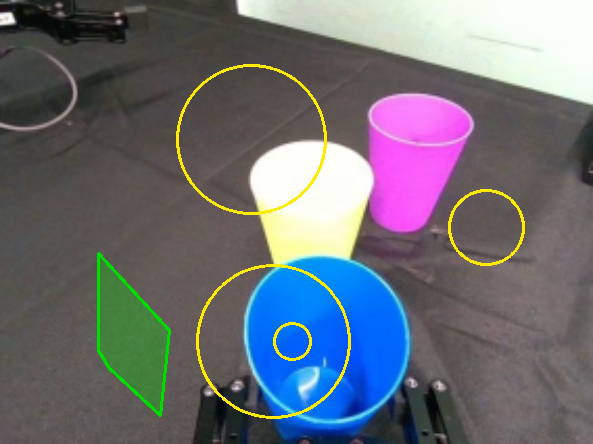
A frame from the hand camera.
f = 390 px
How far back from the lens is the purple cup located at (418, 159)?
23.2 centimeters
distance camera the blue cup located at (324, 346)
18.6 centimeters
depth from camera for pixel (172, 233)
29.2 centimeters
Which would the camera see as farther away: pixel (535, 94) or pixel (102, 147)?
pixel (535, 94)
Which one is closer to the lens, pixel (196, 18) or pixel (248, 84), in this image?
pixel (248, 84)
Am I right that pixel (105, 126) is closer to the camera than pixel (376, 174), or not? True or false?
false
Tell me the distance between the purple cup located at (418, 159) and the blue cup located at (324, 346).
12.2 centimeters
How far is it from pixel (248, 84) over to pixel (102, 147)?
18.2 centimeters
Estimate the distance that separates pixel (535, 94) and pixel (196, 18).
51.3 centimeters
